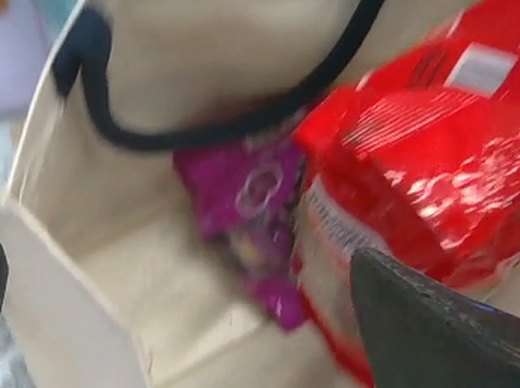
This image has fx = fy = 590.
Looking through the camera, the tote seen at (163, 18) is about 11.7 in away.
Relative to the camera, the purple packet seen at (250, 202) sits at a depth of 16.8 in.
From where the picture was taken, the spot at (505, 27) is about 8.3 in away.
In this photo, of the spot at (313, 68) and the spot at (409, 206), the one closer to the camera is the spot at (409, 206).
The z-distance from the camera to the spot at (349, 216) is 7.5 in.
The camera's distance to the spot at (186, 365) is greater than its distance to the spot at (357, 146) by 11.0 in.
From the lens, the spot at (79, 298) is about 8.5 in away.
The tote seen at (163, 18) and the purple packet seen at (250, 202) sit about 6.6 in from each other.
